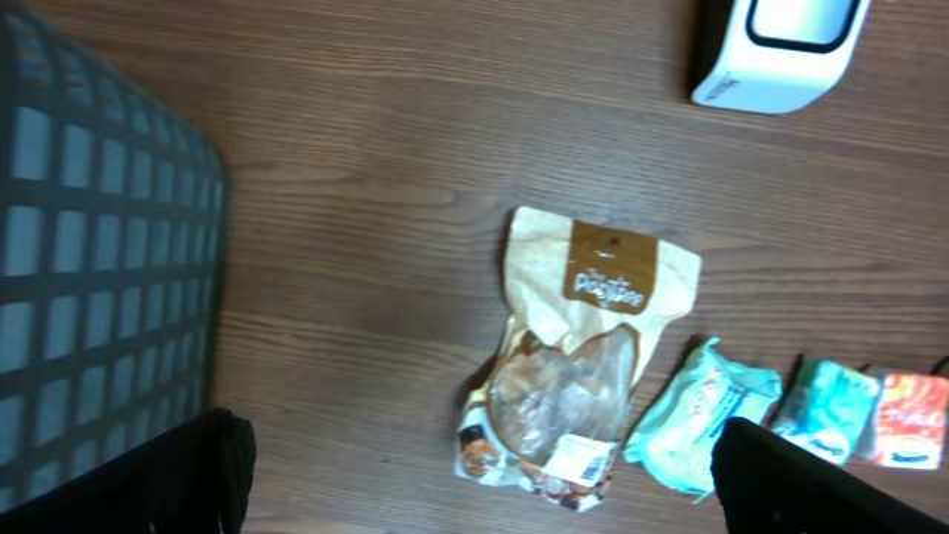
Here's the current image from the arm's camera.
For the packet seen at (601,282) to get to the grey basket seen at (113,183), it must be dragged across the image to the left.
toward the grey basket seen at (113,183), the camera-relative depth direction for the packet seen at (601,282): closer
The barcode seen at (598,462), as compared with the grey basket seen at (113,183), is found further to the right in the image.
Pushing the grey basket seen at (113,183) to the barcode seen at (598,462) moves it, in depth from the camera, farther
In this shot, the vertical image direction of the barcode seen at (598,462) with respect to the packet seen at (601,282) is down.
